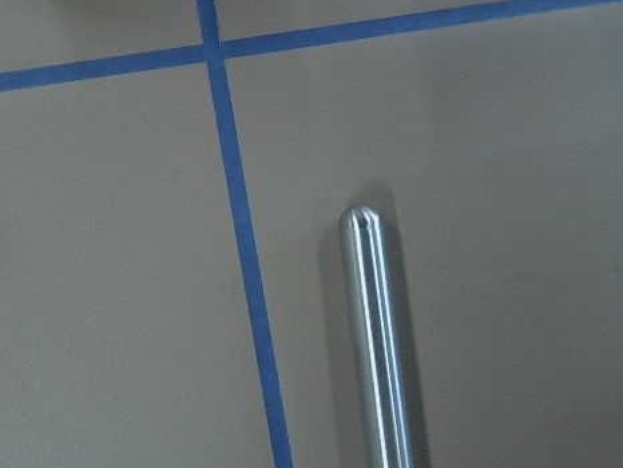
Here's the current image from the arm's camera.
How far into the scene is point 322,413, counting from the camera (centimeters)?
35.0 centimeters
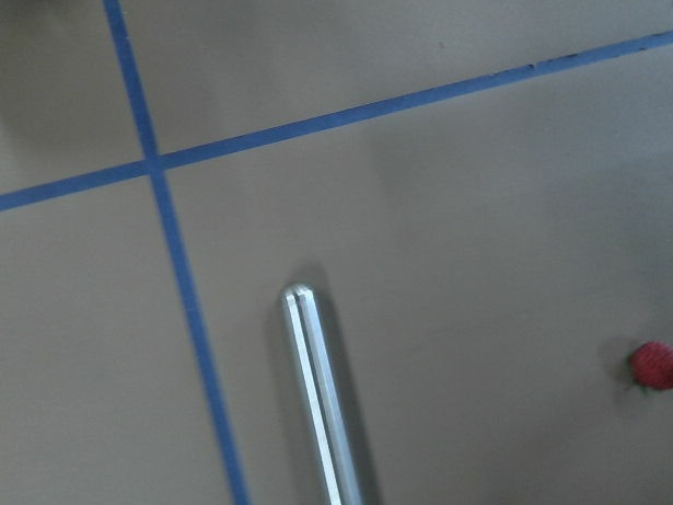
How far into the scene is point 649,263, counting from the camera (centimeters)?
35.4 centimeters
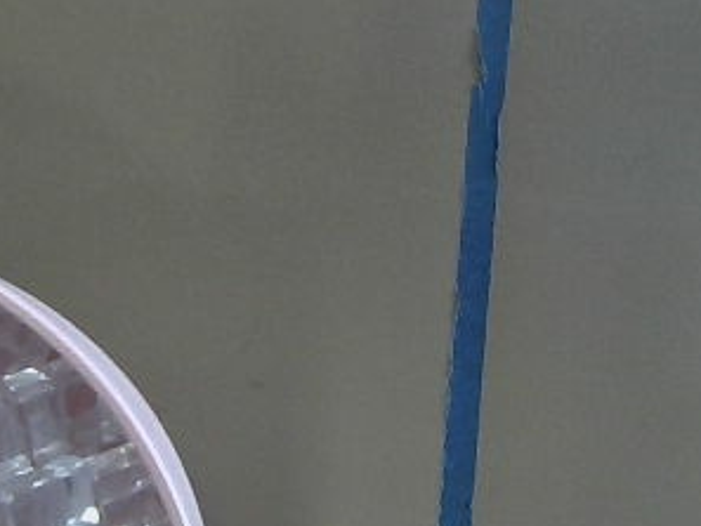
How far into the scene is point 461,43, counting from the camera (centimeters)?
32.3 centimeters
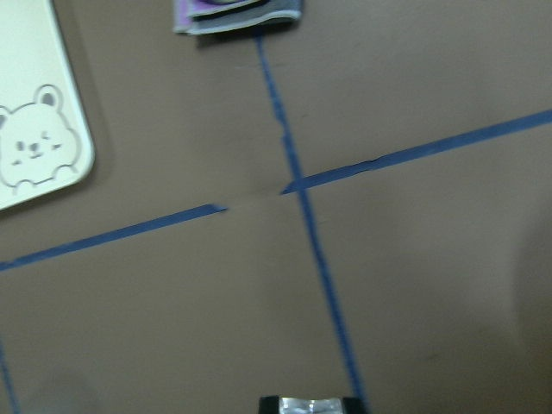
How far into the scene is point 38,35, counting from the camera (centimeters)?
42.4 centimeters
